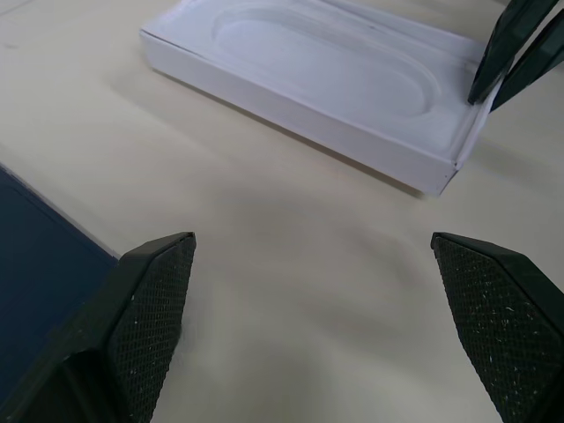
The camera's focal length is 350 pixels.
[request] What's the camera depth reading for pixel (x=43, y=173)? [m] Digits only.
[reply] 0.171
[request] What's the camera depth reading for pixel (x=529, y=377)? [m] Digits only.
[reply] 0.062
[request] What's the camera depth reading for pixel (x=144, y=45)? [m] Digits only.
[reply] 0.194
